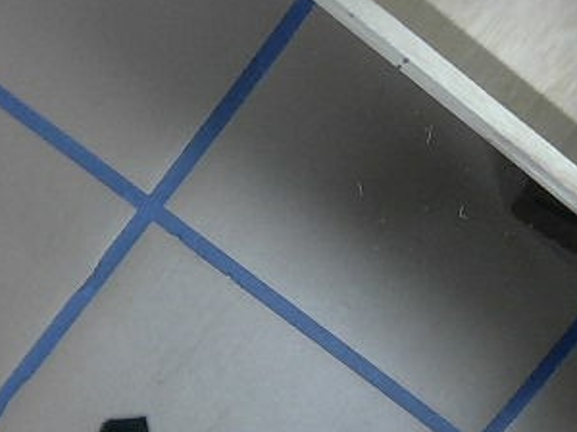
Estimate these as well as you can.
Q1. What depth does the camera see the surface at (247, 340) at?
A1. 19.8 inches

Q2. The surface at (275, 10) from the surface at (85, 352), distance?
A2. 8.6 inches

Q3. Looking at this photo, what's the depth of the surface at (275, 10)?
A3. 19.1 inches

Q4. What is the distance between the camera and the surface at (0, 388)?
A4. 19.9 inches

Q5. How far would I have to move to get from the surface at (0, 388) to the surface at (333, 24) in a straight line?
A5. 10.8 inches

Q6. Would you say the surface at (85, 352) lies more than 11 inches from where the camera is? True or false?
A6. true

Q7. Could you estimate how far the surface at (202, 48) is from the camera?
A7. 19.2 inches

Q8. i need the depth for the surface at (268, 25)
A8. 19.2 inches

